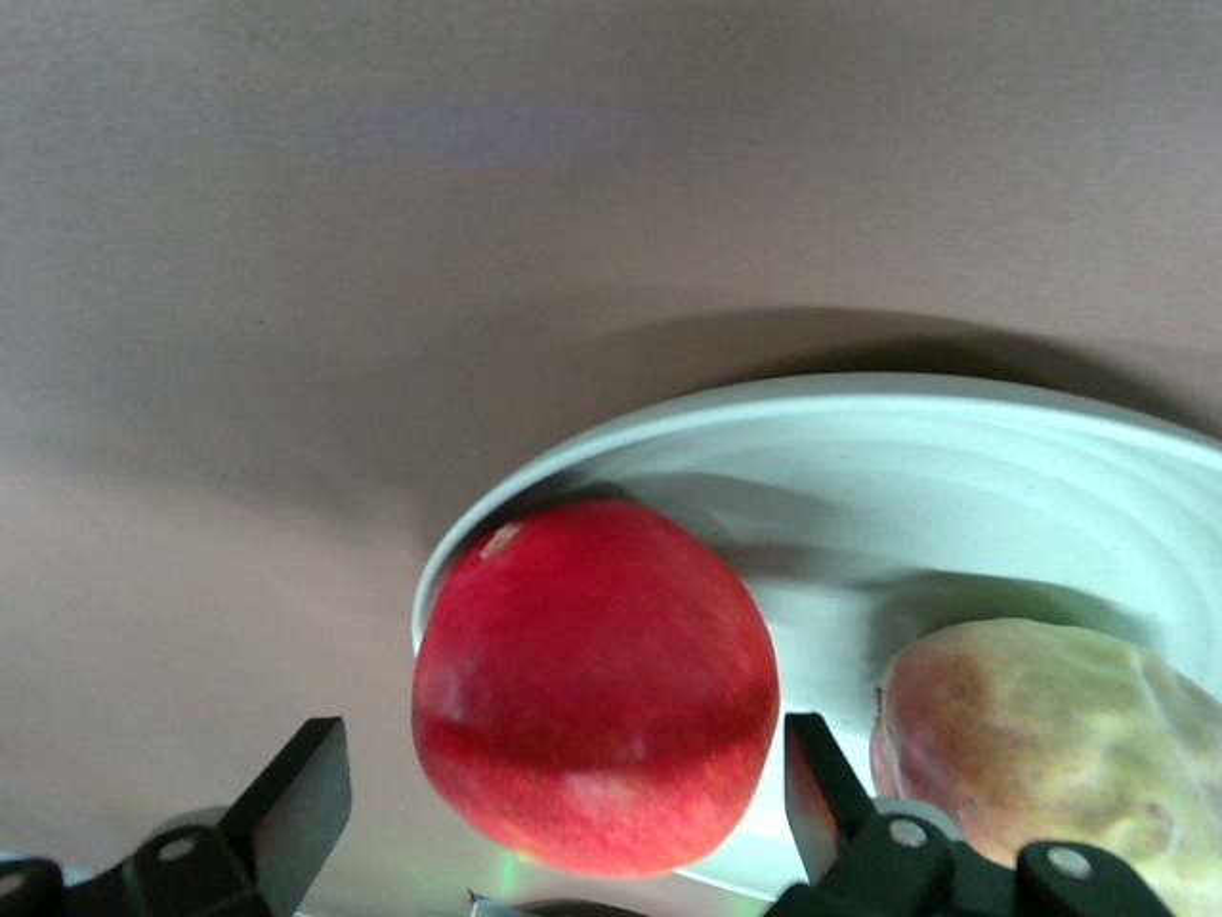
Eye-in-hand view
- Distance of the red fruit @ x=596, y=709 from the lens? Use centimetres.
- Approximately 13.1 centimetres.
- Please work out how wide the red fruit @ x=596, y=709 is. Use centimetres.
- Approximately 7.3 centimetres.
